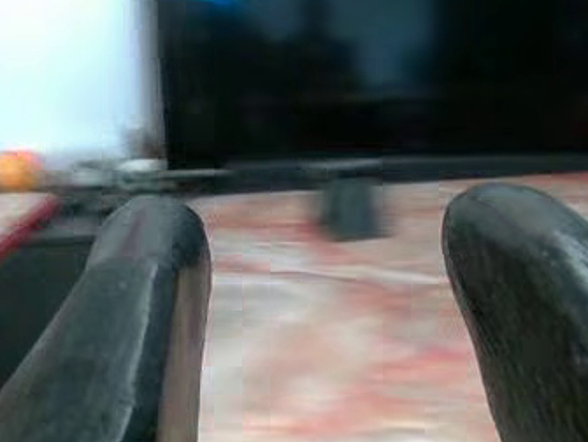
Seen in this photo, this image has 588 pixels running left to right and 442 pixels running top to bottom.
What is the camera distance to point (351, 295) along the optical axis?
0.57 meters

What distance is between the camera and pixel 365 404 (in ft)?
1.34

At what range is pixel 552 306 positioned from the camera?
0.07 m

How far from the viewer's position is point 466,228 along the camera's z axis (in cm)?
9.6

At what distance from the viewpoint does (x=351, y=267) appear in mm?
634

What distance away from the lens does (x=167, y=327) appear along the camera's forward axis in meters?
0.07

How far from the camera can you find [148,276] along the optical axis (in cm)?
7.2

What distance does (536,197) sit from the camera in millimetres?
93

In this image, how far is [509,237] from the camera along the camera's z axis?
3.26 inches
